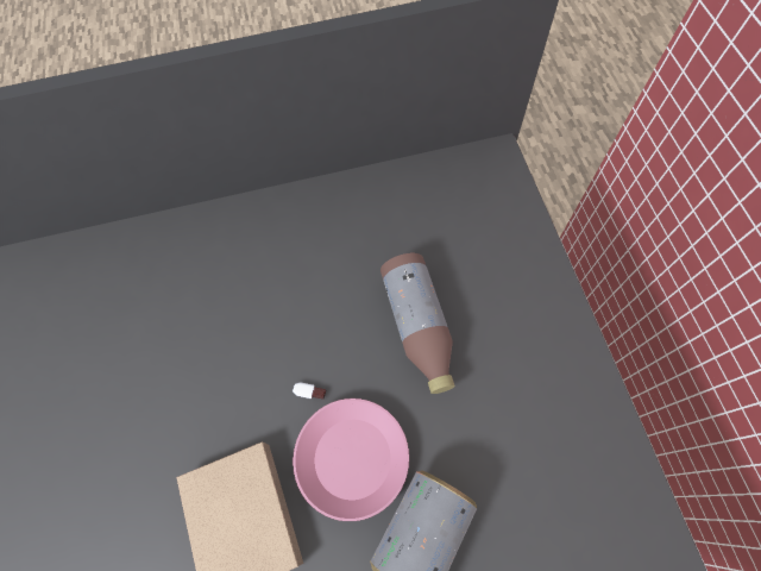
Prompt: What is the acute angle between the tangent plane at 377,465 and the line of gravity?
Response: 90 deg

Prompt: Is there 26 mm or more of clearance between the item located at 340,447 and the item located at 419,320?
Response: yep

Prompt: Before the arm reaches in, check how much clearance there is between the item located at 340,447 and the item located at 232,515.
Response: 22 mm

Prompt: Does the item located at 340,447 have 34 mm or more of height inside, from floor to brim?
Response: nope

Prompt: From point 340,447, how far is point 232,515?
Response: 140 mm

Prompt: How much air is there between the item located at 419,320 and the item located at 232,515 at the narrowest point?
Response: 200 mm

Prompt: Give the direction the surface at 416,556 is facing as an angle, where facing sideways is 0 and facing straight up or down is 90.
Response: 89 deg

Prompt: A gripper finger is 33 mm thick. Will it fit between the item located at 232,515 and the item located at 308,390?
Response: yep

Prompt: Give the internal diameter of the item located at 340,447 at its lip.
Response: 130 mm

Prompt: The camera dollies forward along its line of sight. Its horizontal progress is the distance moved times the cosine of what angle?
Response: 66 deg

